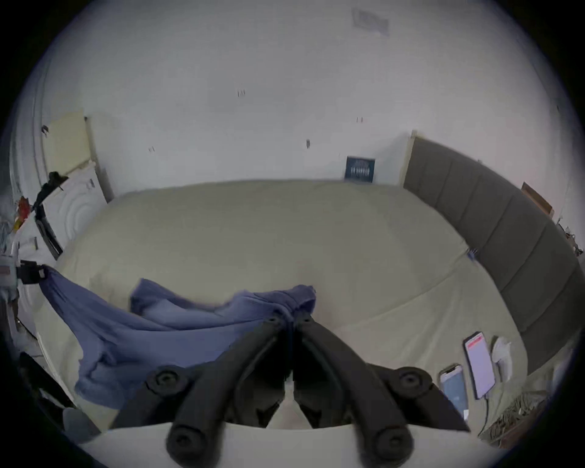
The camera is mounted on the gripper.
If I'm looking through this camera, how far away is the spot at pixel column 386, row 96 in cm? Format: JSON
Answer: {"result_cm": 63.0}
Quick one: depth of the spot at pixel column 258, row 159 in cm? Format: JSON
Answer: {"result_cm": 86.1}
Can you tell how far the spot at pixel column 353, row 310 is from the camera in cm? Format: JSON
Answer: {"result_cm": 30.5}
Report the depth value at the spot at pixel column 353, row 126. Give it in cm. Format: JSON
Answer: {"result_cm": 75.2}
Give me the range from the camera to the spot at pixel column 209, row 248. Give it in cm. Format: JSON
Answer: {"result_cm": 44.6}
Does the spot at pixel column 261, row 201 appear closer to the camera than the spot at pixel column 387, row 271 in this picture? Format: JSON
Answer: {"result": false}
Estimate the true distance between the spot at pixel column 353, row 310 and the spot at pixel column 261, row 201. Give it in cm. Format: JSON
Answer: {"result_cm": 51.3}
